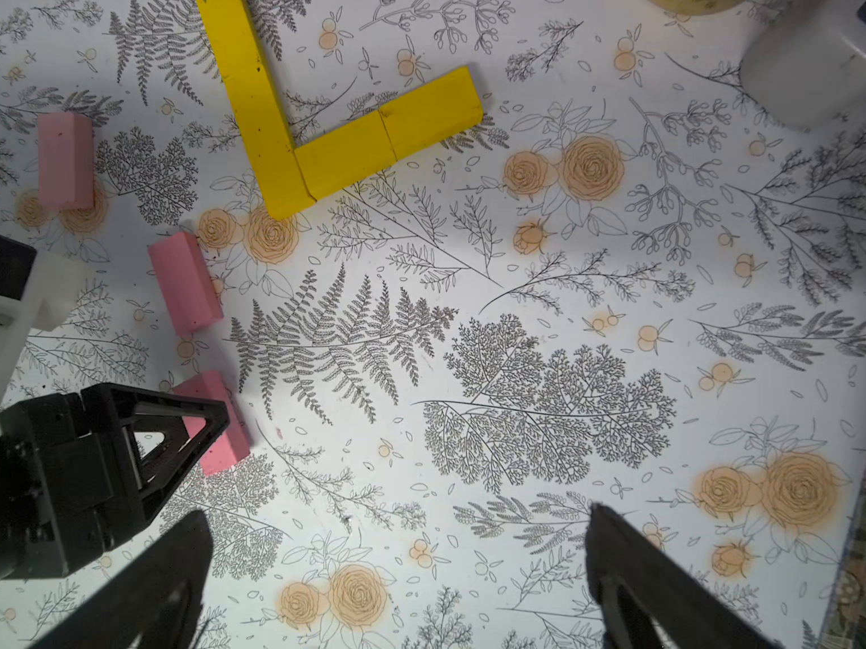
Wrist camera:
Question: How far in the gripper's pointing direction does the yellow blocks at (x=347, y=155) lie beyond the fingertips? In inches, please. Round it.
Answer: Something like 8 in.

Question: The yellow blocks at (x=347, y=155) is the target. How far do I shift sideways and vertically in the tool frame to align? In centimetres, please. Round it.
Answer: It's 3 cm to the left and 6 cm up in the gripper's frame.

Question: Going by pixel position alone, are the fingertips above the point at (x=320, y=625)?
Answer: Yes.

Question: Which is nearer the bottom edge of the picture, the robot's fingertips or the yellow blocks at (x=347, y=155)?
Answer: The robot's fingertips are closer to the bottom edge than the yellow blocks at (x=347, y=155).

